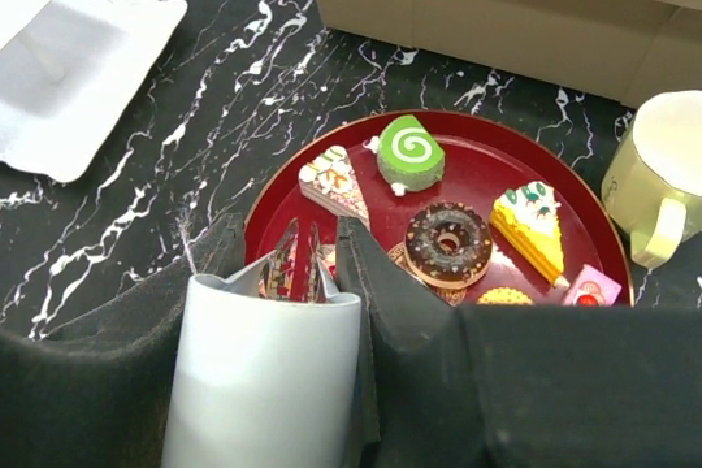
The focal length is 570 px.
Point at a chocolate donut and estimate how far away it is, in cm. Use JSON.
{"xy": [449, 246], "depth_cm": 45.0}
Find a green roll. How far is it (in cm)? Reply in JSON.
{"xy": [411, 152], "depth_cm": 47.6}
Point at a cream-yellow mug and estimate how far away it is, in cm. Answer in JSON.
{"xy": [690, 165], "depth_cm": 35.9}
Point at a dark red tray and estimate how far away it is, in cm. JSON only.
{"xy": [494, 159], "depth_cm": 50.0}
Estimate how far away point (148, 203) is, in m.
0.53
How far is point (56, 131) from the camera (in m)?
0.58
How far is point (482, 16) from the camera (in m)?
0.49
